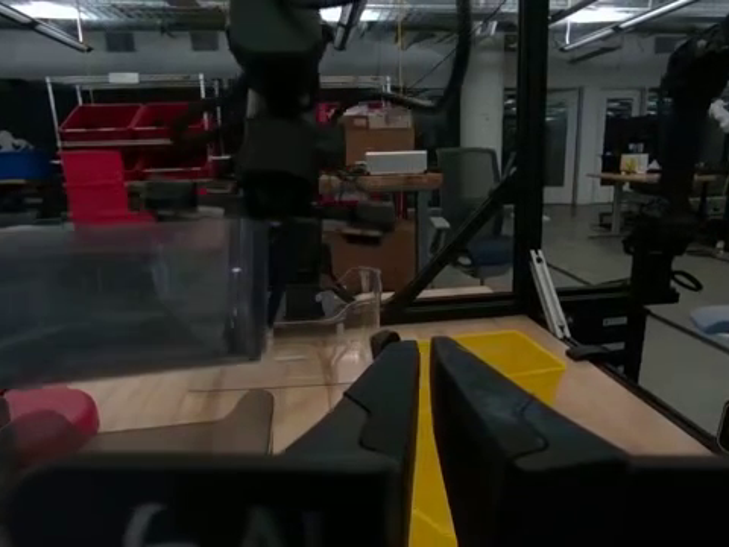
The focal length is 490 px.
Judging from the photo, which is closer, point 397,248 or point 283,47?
point 283,47

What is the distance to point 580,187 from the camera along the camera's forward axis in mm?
5059

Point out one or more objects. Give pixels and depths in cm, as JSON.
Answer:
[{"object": "table", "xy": [599, 407], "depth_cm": 51.9}]

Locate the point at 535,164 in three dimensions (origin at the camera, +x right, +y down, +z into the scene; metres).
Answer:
(0.275, -0.174, 0.778)

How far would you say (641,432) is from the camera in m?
0.47

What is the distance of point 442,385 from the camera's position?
0.299ft

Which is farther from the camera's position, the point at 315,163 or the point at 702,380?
the point at 702,380

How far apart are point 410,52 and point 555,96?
1.55 metres

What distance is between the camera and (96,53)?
15.499ft

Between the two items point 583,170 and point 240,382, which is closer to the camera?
point 240,382

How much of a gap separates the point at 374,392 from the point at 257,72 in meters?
0.31

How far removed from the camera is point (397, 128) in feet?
9.59

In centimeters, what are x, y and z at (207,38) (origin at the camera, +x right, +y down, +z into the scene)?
(-151.8, -227.4, 483.0)

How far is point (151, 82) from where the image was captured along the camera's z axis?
4.64 metres

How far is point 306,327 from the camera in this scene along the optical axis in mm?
777

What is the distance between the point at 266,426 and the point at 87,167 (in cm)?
205.1

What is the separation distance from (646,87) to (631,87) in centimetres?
17.1

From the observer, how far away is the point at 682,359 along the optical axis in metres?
2.87
